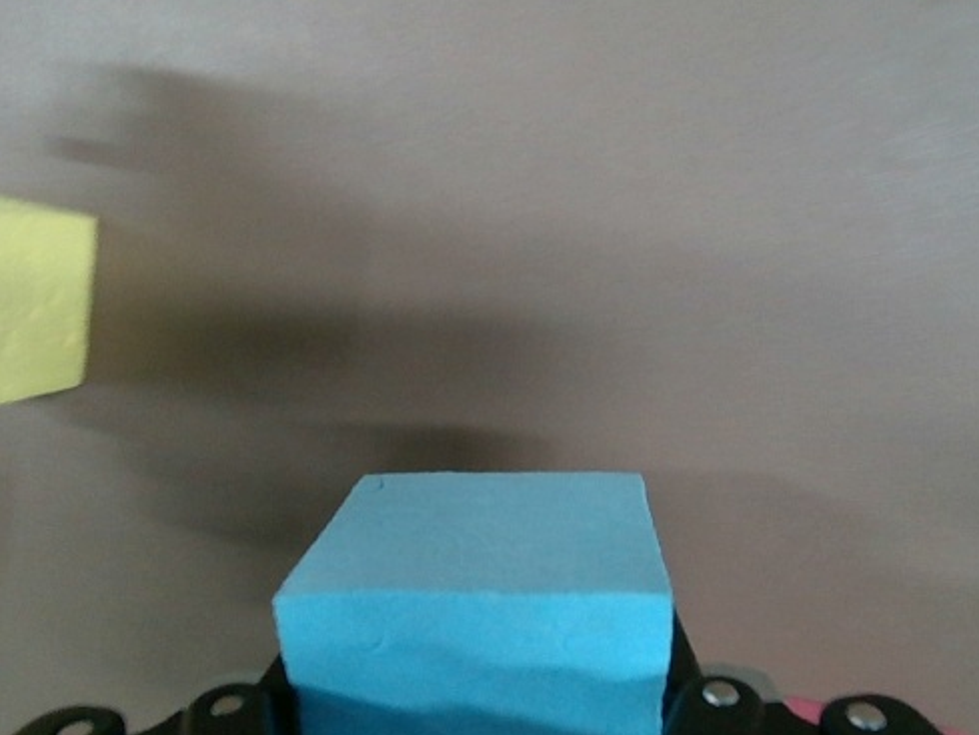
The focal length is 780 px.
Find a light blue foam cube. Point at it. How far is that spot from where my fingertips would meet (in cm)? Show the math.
Where the fingertips would meet: pixel (496, 615), depth ≈ 16.4 cm
Light blue foam cube: pixel (473, 621), depth ≈ 11.0 cm
Forward = object depth - fingertip depth = 11.0 - 16.4 = -5.4 cm
Right of the fingertips ≈ 0.0 cm
Down from the fingertips ≈ -1.9 cm
Distance = √(forward² + right² + down²) = √((-5.4)² + 0.0² + (-1.9)²) = 5.7 cm
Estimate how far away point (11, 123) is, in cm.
27.3
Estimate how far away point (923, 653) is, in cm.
24.2
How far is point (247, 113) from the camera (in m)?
0.259
